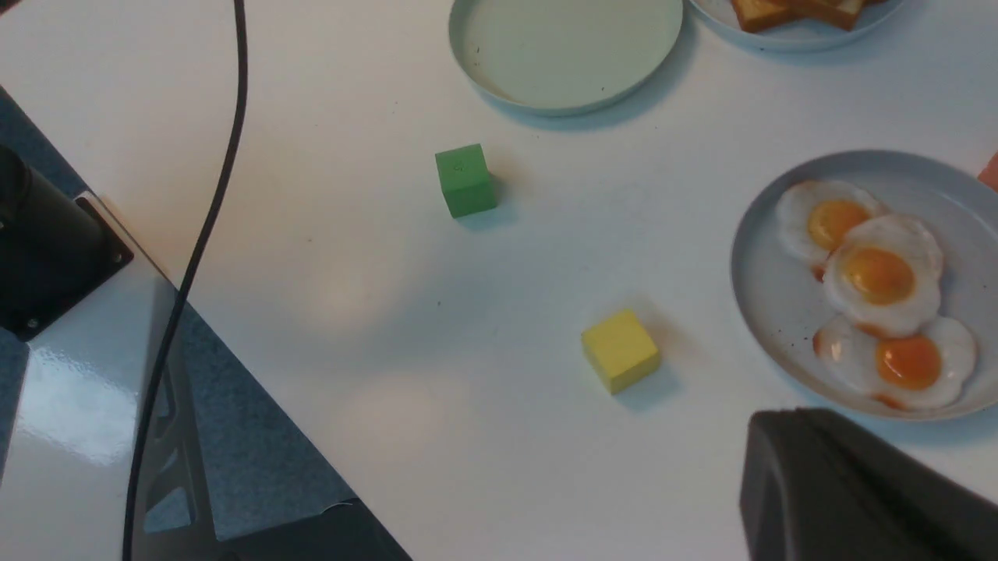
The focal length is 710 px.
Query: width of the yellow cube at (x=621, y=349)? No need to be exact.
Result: 0.04 m
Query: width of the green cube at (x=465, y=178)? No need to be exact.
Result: 0.04 m
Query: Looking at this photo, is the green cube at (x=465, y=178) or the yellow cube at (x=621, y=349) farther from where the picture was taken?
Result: The green cube
